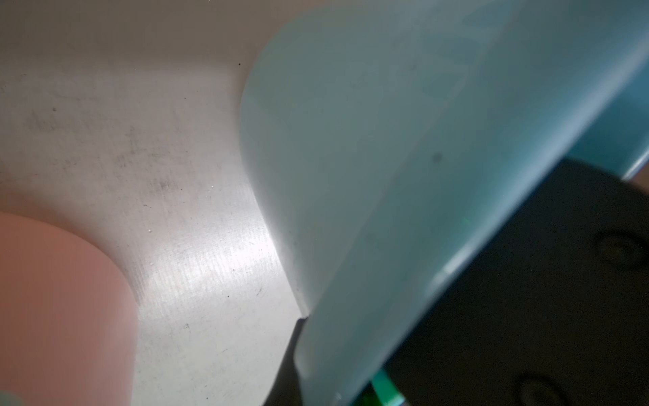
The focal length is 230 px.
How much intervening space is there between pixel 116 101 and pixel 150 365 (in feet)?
0.73

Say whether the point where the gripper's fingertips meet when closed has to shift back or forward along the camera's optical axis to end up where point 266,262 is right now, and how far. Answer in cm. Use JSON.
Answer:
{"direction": "forward", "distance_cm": 15.6}

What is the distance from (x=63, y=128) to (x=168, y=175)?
2.46 inches

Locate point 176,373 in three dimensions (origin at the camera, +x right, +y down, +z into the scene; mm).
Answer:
(-151, 165, 233)

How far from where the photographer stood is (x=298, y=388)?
0.207ft

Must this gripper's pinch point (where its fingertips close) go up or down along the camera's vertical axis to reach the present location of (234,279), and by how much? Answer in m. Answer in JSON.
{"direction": "down", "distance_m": 0.026}

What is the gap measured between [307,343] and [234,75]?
19.5cm

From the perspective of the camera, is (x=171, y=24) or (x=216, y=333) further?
(x=216, y=333)

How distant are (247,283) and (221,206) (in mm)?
87

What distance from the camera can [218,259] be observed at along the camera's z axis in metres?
0.22

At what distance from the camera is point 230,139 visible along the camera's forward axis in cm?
20.1

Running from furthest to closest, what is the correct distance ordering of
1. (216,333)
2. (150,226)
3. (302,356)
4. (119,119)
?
1. (216,333)
2. (150,226)
3. (119,119)
4. (302,356)

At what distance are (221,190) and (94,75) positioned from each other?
0.11 m

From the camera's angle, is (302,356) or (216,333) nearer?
(302,356)

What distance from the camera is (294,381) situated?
0.214 feet

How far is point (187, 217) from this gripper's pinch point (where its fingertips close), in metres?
0.16

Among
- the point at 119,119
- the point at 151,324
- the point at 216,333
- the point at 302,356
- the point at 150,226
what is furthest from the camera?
the point at 216,333

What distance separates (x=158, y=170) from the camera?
0.592 ft

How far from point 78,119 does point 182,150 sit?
0.06 metres

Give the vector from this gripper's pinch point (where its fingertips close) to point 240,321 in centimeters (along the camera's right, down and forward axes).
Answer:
(-9.3, 7.5, 16.0)

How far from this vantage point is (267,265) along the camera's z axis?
25.3cm

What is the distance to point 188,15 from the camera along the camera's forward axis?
165 mm

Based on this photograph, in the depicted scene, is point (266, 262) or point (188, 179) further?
point (266, 262)

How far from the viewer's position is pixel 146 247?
0.624 ft

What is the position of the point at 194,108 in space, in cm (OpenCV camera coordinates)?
(-10.4, -7.0, 18.2)

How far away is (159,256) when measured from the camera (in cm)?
19.7

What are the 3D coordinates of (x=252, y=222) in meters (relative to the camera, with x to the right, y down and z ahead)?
(-0.073, 0.019, 0.232)
